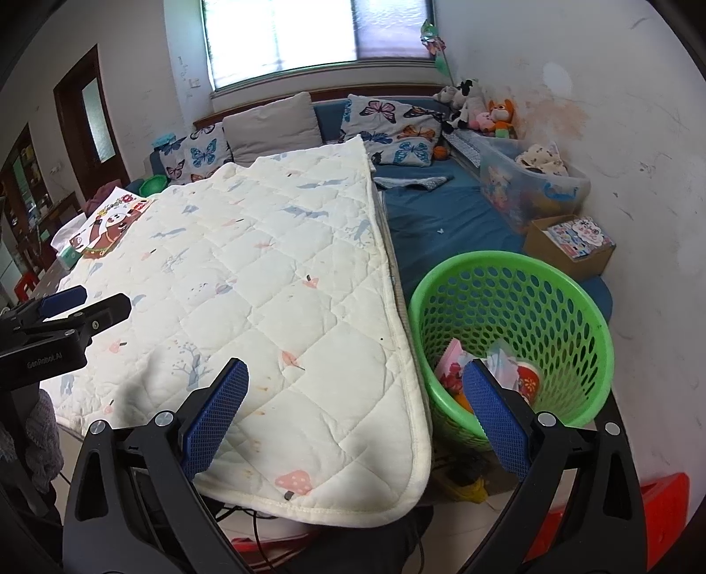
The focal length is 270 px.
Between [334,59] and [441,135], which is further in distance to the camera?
[334,59]

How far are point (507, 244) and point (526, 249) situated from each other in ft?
0.226

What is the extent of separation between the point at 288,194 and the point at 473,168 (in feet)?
3.632

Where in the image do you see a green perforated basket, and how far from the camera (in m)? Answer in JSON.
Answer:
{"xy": [512, 318], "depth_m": 0.392}

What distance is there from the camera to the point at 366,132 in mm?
1400

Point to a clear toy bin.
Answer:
(530, 186)

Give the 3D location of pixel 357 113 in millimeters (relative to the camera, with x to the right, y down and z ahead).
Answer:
(13, -1007, 1370)

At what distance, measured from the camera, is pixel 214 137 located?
1.403 meters

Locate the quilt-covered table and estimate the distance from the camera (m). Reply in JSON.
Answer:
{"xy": [247, 283], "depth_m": 0.300}

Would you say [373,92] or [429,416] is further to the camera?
[373,92]

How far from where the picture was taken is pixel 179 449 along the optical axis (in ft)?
0.181

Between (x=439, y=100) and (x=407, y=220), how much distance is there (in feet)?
3.586

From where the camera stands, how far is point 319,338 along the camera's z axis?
23.7 cm

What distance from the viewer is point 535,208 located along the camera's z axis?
2.385ft

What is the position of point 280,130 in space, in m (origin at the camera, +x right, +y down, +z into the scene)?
(-0.448, -0.919, 1.395)

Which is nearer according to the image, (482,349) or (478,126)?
(482,349)

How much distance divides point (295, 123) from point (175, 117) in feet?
3.454

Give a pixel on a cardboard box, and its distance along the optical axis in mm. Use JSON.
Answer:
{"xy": [574, 243], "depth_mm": 633}

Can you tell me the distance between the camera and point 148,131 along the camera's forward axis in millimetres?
1426

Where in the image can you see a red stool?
[665, 507]

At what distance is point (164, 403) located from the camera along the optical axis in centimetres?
18.9

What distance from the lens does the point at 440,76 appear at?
1.557 metres
